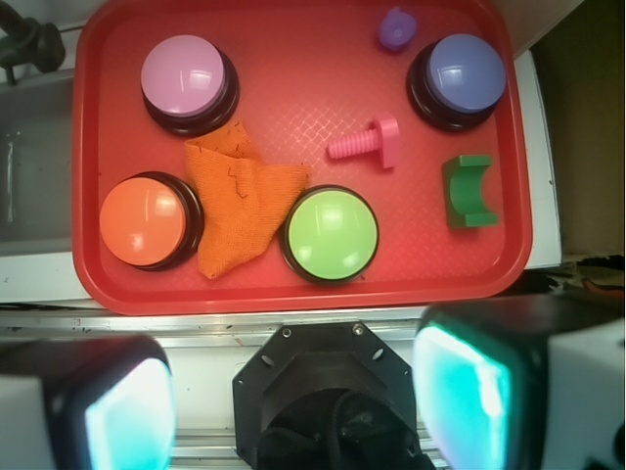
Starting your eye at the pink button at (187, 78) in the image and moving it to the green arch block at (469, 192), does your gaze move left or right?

Right.

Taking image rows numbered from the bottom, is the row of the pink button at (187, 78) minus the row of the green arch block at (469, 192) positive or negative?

Positive.

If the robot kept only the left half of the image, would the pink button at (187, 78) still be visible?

Yes.

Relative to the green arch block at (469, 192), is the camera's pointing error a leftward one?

Yes.

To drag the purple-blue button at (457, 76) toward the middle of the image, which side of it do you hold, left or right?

Left.

